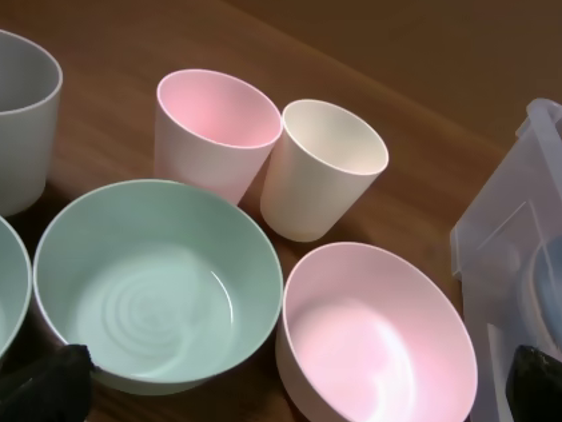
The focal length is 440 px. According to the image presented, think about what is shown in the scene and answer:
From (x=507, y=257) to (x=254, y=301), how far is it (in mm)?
180

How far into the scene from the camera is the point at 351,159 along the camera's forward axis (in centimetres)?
31.9

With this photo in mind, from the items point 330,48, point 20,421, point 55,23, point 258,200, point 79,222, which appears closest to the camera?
point 20,421

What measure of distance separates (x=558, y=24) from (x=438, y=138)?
18.8 centimetres

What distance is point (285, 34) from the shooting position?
23.23 inches

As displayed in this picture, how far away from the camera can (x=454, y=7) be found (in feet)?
1.696

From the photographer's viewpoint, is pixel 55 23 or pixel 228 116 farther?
pixel 55 23

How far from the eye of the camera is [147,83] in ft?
1.309

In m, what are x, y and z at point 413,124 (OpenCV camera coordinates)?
(0.167, -0.108, 0.537)

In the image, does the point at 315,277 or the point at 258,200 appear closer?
the point at 315,277

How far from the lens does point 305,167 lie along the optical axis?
0.265m

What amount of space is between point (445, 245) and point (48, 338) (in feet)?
1.033

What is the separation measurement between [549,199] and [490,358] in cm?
11.3

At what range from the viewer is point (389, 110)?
0.541 metres

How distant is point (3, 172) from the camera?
0.224m

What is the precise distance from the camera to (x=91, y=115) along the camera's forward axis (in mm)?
343

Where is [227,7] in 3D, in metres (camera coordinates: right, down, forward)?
(-0.071, -0.272, 0.582)

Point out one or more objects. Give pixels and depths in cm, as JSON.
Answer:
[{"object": "pink bowl", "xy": [375, 346], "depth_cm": 27.8}]
